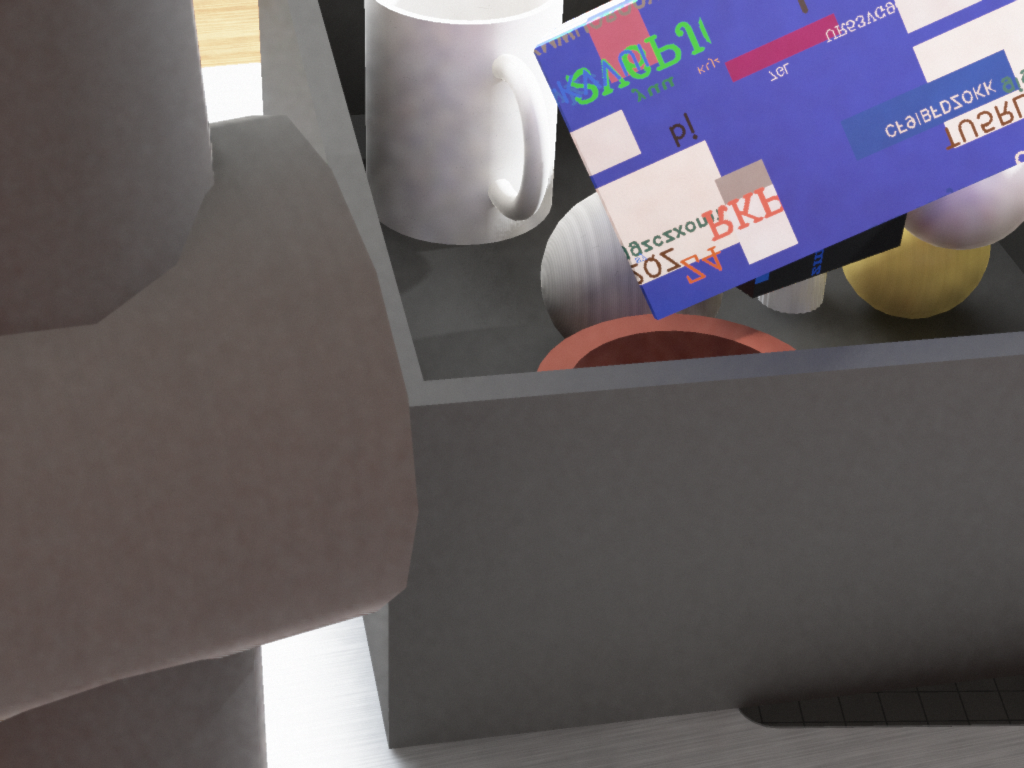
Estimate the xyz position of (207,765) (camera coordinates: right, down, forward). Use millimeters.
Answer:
(-60, 75, 377)

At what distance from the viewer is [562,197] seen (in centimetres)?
81.1

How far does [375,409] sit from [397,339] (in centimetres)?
17.5

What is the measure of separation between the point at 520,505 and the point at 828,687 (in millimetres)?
126

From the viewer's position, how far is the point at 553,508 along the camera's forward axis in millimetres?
510

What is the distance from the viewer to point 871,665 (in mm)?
569

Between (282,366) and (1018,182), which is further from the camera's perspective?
(1018,182)

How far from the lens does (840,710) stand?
569mm

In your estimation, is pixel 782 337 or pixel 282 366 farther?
pixel 782 337

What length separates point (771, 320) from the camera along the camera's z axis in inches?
29.05

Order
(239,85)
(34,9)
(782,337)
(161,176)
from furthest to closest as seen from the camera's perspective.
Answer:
(239,85) → (782,337) → (161,176) → (34,9)

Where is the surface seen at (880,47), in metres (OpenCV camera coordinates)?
(0.102, -0.093, 0.532)

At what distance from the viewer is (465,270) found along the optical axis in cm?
76.0

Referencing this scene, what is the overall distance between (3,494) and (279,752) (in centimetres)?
25.6

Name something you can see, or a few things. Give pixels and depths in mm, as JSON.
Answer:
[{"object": "mug", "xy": [459, 117], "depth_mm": 743}]

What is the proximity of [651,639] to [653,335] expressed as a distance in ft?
0.432

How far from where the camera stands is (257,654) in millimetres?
394

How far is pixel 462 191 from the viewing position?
0.762 m
